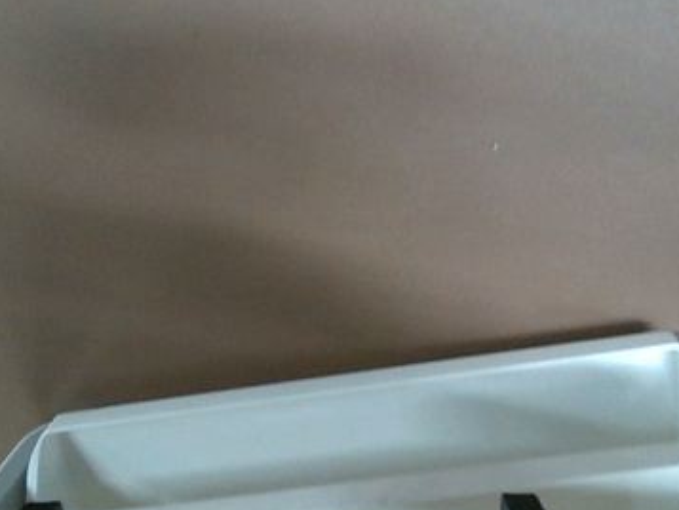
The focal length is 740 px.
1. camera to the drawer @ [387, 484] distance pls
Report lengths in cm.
Roughly 22.9 centimeters from the viewpoint.
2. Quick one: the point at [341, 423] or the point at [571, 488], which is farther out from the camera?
the point at [341, 423]
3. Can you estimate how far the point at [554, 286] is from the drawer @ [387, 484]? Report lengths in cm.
I get 10.5 centimeters.
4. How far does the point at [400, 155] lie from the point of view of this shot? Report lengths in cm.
I'd say 26.7 centimeters.
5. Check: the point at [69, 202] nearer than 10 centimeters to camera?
no
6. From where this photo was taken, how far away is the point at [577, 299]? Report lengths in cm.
Depth: 28.5 centimeters.
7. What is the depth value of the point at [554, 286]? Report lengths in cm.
Maybe 28.3 centimeters.
